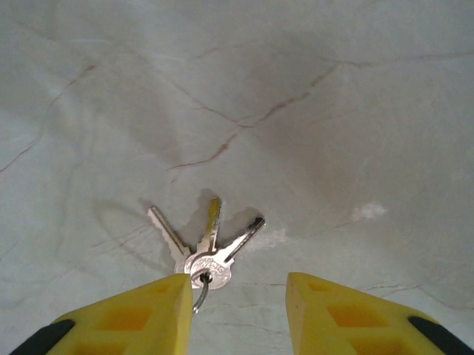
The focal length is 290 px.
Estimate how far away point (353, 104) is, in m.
0.09
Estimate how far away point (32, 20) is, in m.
0.10
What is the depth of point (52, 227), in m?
0.13
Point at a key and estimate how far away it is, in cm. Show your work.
Position in the image: (180, 251)
Opposite edges: (156, 207), (184, 264)
Apparent size = sqrt((184 - 156)^2 + (264 - 207)^2) = 64 px
True size ≈ 2.7 cm
Depth = focal length * true size / apparent size = 290 * 2.7 / 64 = 12.2 cm
